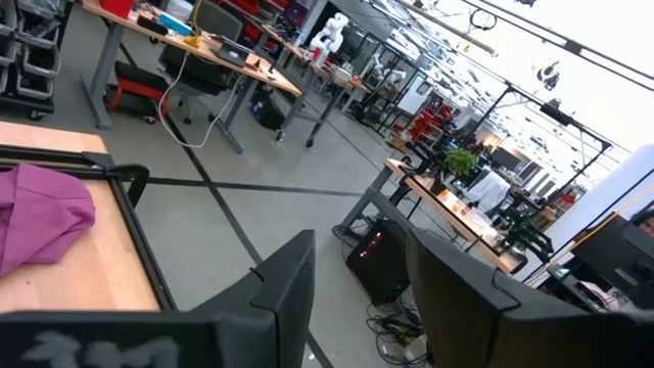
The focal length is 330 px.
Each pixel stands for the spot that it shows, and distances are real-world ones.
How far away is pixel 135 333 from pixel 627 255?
2.796 metres

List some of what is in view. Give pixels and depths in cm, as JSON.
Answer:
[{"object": "potted plant", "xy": [462, 162], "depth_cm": 266.2}]

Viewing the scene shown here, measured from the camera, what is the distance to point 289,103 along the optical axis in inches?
171.84

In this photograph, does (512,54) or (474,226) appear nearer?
(474,226)

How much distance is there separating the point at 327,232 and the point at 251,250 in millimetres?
939

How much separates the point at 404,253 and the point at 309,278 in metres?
2.461

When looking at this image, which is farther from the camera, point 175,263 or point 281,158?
point 281,158

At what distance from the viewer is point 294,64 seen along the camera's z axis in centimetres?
430.4

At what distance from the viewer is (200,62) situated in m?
2.843

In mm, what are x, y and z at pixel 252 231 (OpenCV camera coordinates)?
(-535, 328, 2351)

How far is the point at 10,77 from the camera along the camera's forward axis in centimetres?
182.0

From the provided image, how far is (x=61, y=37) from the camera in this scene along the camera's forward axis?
1.873 meters

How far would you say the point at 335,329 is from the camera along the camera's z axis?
2045mm

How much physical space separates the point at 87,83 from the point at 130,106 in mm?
430

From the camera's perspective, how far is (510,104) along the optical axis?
165.42 inches

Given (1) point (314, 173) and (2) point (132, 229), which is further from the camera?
(1) point (314, 173)

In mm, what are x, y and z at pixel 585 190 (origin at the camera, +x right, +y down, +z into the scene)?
(2971, 60, 3774)

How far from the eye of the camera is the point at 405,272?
2406 mm
